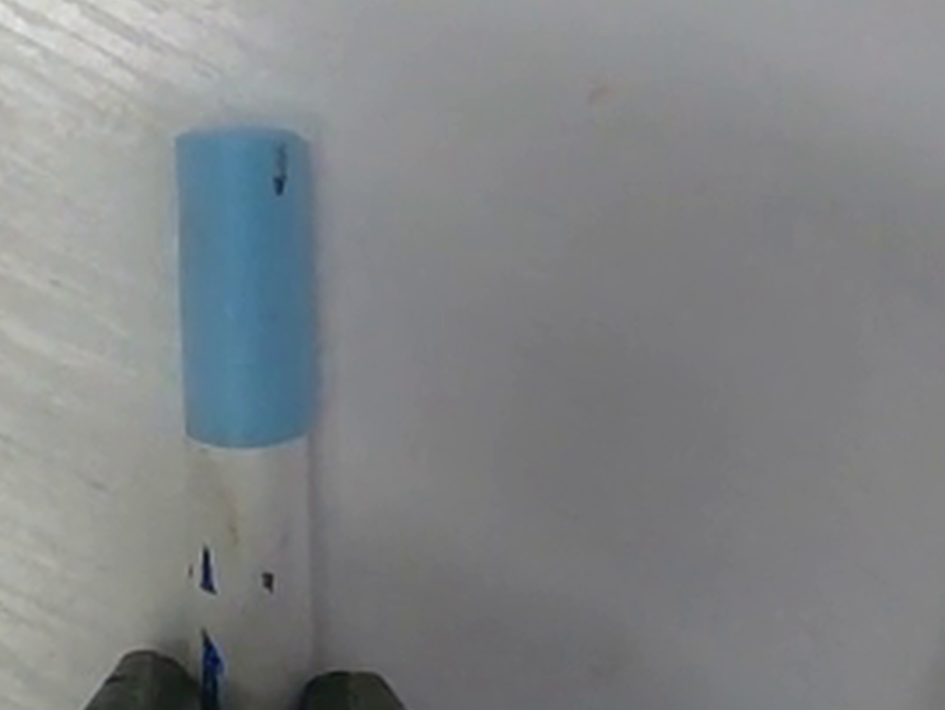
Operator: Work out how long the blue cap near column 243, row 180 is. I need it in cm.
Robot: Around 3.1 cm
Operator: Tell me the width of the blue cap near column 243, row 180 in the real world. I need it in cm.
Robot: Around 1.3 cm
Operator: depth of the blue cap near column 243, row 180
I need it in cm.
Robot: Around 13.2 cm
